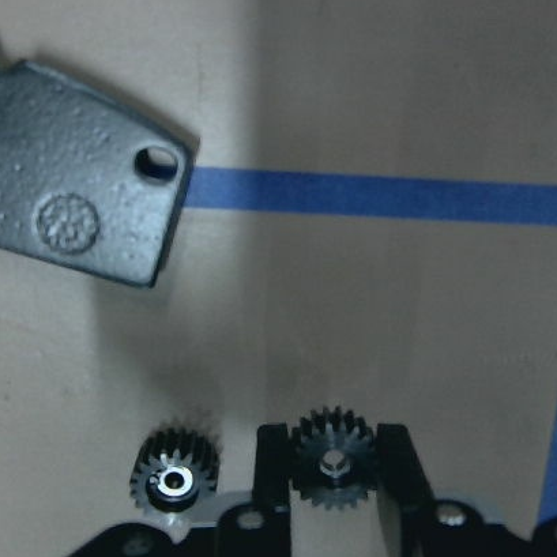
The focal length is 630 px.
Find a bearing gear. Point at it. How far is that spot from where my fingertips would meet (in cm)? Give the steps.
Where the fingertips would meet: pixel (331, 464), depth ≈ 16.0 cm
Bearing gear: pixel (335, 452), depth ≈ 14.7 cm
Forward = object depth − fingertip depth = 14.7 − 16.0 = -1.3 cm
Right of the fingertips ≈ 0.0 cm
Down from the fingertips ≈ -0.7 cm
Distance = √(forward² + right² + down²) = √((-1.3)² + 0.0² + (-0.7)²) = 1.5 cm
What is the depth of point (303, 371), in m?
0.16
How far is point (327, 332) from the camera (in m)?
0.16
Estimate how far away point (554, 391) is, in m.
0.17
